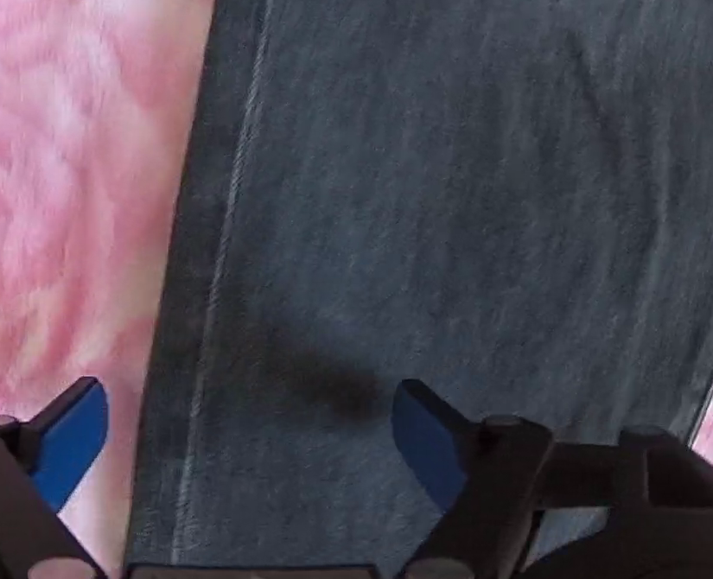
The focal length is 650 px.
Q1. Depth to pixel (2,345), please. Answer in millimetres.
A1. The depth is 142 mm.

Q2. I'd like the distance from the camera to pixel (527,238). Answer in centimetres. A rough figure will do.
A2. Roughly 16 cm from the viewpoint.

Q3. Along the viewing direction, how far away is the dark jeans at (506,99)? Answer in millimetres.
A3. The camera is 156 mm from the dark jeans at (506,99).

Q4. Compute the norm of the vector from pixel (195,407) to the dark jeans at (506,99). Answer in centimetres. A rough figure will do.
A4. 11 cm

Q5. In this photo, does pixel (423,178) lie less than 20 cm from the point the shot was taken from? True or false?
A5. True.

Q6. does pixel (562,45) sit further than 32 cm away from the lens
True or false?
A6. False.

